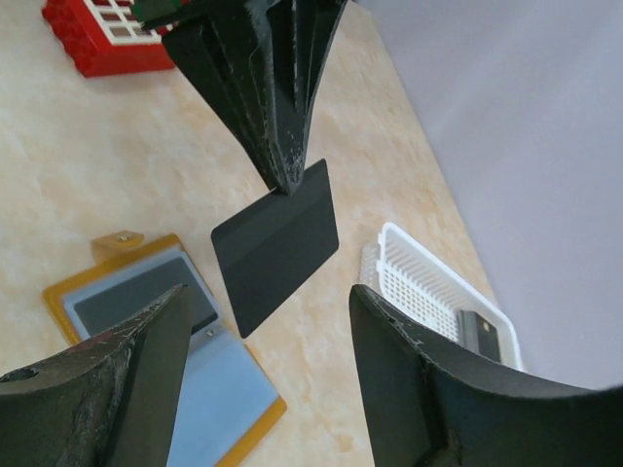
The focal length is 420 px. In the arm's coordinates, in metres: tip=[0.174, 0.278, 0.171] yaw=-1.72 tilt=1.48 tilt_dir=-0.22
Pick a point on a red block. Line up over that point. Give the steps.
Red block: pixel (107, 46)
Going straight down, the gripper lands at: (103, 383)
Error right in the image ≈ -0.066 m
Error up in the image ≈ 0.232 m
Image right, in the arm's axes = (cos(yaw), sin(yaw)) = (cos(-1.72), sin(-1.72)) = (-0.149, -0.989)
Image up, in the arm's axes = (-sin(yaw), cos(yaw)) = (0.989, -0.149)
Move = error right × image right + error up × image up = -0.066 × (-0.149, -0.989) + 0.232 × (0.989, -0.149) = (0.239, 0.031) m
Goal = tip + move = (0.174, 0.278) + (0.239, 0.031) = (0.413, 0.309) m
Distance to move = √(0.239² + 0.031²) = 0.241 m
Already lined up (within 0.02 m)? 0.241 ≥ 0.02, so no
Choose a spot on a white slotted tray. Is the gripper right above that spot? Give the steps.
White slotted tray: pixel (403, 271)
Going straight down, the gripper lands at: (103, 383)
Error right in the image ≈ 0.318 m
Error up in the image ≈ 0.181 m
Image right, in the arm's axes = (cos(yaw), sin(yaw)) = (cos(-1.72), sin(-1.72)) = (-0.149, -0.989)
Image up, in the arm's axes = (-sin(yaw), cos(yaw)) = (0.989, -0.149)
Move = error right × image right + error up × image up = 0.318 × (-0.149, -0.989) + 0.181 × (0.989, -0.149) = (0.132, -0.341) m
Goal = tip + move = (0.174, 0.278) + (0.132, -0.341) = (0.306, -0.063) m
Distance to move = √(0.132² + (-0.341)²) = 0.366 m
Lined up (within 0.02 m)? 0.366 ≥ 0.02, so no
